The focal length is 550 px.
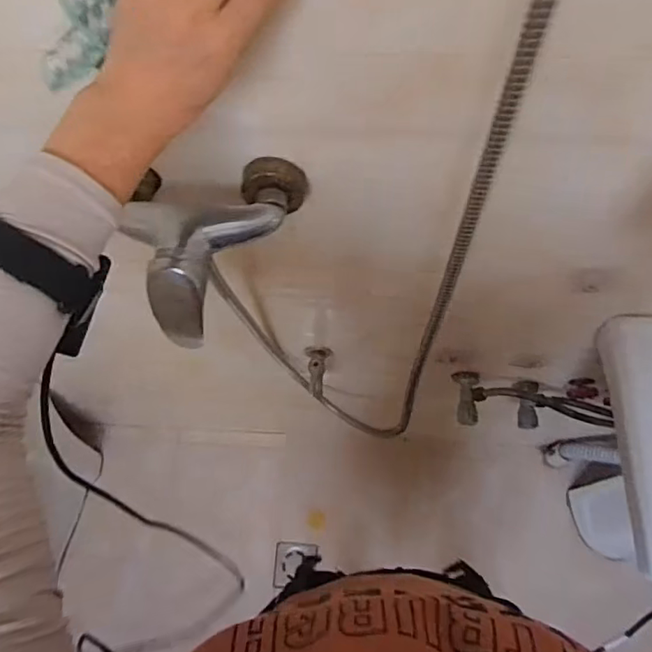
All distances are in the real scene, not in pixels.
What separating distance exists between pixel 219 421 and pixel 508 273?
2.940 feet

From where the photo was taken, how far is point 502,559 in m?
1.358

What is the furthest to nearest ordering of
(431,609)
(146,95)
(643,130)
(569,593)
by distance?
(569,593), (643,130), (146,95), (431,609)

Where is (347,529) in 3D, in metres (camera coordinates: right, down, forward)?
(0.057, 0.531, 1.428)

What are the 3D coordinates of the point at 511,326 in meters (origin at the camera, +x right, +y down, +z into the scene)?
(0.316, 0.001, 0.933)

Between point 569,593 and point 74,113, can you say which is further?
point 569,593

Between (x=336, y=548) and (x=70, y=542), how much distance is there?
2.165 ft

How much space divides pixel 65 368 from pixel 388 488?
0.855m

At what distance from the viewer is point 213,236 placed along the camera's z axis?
47.7 cm

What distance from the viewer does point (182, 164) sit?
0.558m

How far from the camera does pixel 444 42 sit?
379 millimetres

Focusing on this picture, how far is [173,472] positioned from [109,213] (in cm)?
120.9

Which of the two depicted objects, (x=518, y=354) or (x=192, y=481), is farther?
(x=192, y=481)

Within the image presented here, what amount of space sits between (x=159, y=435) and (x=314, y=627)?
3.972ft

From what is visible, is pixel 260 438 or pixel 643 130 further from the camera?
pixel 260 438

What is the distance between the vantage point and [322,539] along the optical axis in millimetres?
1423

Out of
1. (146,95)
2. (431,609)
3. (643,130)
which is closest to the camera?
(431,609)

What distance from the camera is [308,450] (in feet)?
4.819

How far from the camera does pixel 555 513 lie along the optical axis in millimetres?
1370

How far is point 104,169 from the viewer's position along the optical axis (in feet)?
1.011

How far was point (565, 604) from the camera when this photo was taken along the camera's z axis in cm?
129.5

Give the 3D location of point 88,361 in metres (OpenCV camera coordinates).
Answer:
(-0.565, 0.085, 1.301)

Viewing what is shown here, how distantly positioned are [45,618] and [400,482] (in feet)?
4.193
